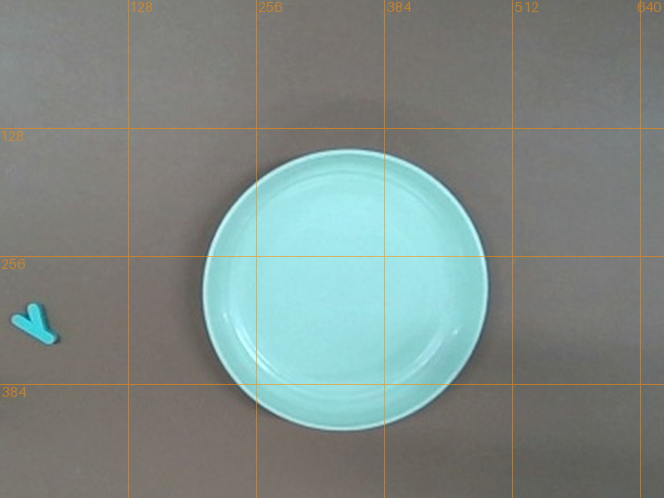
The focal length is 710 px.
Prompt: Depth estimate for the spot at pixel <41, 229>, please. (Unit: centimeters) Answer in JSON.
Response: {"answer_cm": 50}

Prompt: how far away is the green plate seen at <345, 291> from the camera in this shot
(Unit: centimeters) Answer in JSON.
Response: {"answer_cm": 52}

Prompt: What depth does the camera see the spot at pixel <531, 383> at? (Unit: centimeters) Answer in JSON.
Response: {"answer_cm": 54}

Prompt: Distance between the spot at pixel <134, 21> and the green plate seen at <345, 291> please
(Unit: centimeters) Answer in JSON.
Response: {"answer_cm": 24}

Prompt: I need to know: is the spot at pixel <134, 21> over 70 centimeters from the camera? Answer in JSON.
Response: {"answer": false}

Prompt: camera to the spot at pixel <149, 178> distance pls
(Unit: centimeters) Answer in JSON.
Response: {"answer_cm": 51}

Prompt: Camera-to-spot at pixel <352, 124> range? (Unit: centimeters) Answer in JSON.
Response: {"answer_cm": 51}

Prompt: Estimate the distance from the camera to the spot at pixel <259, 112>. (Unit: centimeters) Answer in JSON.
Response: {"answer_cm": 51}

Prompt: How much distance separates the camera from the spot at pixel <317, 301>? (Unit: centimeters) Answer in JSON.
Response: {"answer_cm": 52}

